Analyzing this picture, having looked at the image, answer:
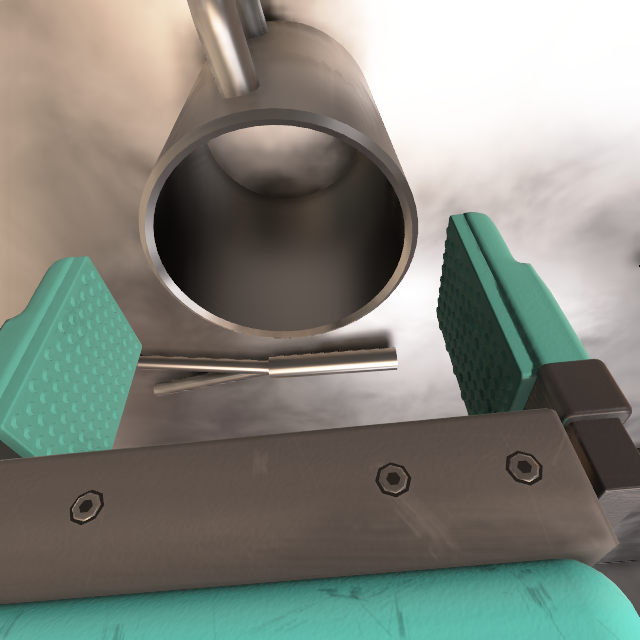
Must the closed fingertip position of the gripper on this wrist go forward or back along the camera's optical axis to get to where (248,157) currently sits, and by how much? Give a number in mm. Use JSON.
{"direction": "forward", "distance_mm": 78}

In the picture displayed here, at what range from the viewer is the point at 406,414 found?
0.39m

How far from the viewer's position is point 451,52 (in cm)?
18.6

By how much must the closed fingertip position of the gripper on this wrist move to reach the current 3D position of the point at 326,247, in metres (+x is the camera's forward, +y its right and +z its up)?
(0.062, 0.015, 0.022)

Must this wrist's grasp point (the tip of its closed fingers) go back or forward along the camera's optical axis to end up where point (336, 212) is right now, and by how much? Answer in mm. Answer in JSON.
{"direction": "forward", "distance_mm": 73}

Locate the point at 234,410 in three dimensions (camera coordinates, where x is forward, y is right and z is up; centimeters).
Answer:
(37.4, -7.2, -7.6)

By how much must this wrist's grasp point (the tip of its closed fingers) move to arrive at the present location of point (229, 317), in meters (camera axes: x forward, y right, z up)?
(0.031, -0.020, -0.009)

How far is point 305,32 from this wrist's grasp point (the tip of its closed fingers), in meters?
0.10

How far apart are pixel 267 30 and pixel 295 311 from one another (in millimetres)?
102

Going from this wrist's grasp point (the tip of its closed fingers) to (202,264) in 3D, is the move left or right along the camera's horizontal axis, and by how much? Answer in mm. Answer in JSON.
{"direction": "left", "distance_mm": 31}

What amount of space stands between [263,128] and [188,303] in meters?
0.10

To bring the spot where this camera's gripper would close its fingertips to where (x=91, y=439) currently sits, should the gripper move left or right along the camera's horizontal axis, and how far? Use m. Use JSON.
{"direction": "left", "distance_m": 0.044}

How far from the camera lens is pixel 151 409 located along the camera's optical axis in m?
0.37

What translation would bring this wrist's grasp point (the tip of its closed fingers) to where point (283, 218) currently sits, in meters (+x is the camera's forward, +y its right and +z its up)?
(0.083, -0.005, 0.039)

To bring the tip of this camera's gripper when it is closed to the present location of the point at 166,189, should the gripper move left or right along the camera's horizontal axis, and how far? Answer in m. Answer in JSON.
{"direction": "left", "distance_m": 0.036}

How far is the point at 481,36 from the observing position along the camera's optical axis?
18.3 cm

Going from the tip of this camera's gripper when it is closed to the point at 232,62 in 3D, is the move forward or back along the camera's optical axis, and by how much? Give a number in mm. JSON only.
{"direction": "back", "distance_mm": 20}

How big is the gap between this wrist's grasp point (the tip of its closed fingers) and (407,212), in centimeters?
4.4

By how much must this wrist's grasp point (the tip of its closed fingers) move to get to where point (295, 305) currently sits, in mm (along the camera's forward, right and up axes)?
(44, 3, -4)

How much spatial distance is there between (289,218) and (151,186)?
0.327ft
